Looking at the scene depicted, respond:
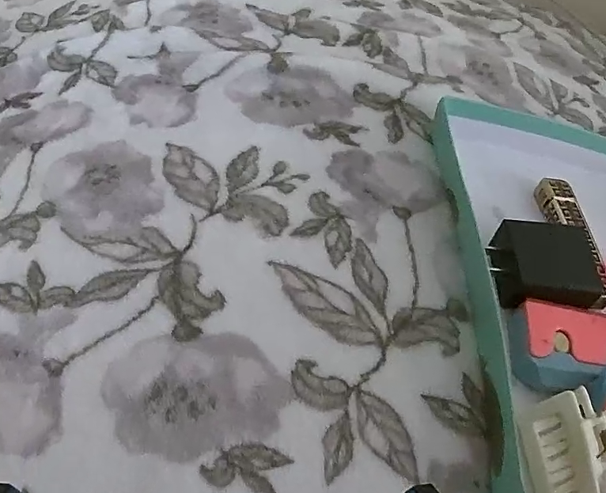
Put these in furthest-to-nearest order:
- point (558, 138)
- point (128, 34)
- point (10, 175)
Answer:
point (128, 34), point (558, 138), point (10, 175)

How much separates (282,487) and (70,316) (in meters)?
0.124

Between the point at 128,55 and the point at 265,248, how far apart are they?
194mm

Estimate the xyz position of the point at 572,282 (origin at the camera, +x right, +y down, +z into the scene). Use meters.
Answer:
(0.133, 0.010, 0.213)

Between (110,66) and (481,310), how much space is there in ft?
0.931

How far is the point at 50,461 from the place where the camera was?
16.6 cm

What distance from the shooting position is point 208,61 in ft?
1.016

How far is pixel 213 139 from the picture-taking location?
0.276m

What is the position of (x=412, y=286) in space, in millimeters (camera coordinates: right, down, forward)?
(54, 18, 235)

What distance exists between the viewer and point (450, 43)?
372mm

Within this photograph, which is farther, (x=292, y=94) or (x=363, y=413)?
(x=292, y=94)

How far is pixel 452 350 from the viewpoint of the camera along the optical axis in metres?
0.219

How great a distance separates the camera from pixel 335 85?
0.311 m

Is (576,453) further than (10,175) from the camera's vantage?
No

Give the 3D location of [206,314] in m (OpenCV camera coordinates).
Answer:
(-0.043, 0.030, 0.213)

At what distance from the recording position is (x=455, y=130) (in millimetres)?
294

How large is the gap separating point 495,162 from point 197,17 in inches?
9.62

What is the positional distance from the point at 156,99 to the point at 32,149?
0.274 feet

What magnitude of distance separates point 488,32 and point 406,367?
0.345 m

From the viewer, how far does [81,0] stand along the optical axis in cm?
37.8

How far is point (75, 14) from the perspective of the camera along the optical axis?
0.363m

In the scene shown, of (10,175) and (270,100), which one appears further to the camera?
(270,100)

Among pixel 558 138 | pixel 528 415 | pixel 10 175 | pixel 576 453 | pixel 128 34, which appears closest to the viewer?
pixel 576 453
